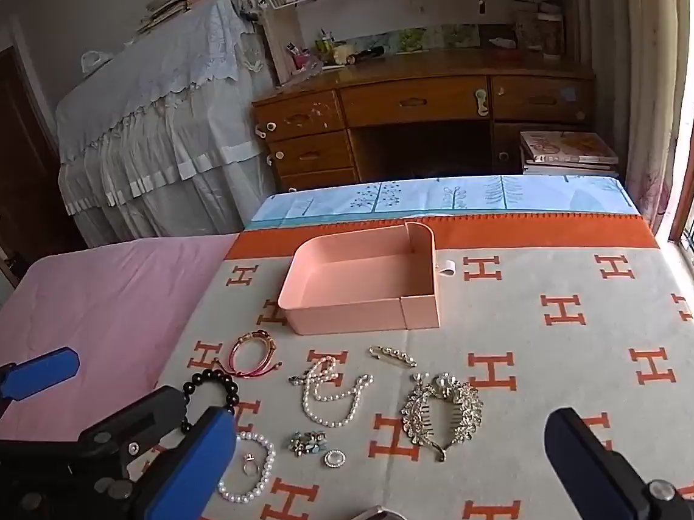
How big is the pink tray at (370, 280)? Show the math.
Actual size ≈ 18.5 cm
Opposite edges: (284, 282), (436, 274)
Apparent size = √((436 - 284)² + (282 - 274)²) = 152 px
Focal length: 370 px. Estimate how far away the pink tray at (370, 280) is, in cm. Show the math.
Depth = focal length × actual size / apparent size = 370 × 18.5 / 152 = 45.0 cm
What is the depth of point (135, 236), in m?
1.575
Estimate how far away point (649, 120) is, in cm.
58.4
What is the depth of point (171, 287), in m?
0.772
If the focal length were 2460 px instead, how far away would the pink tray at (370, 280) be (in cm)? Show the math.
Depth = focal length × actual size / apparent size = 2460 × 18.5 / 152 = 299.4 cm
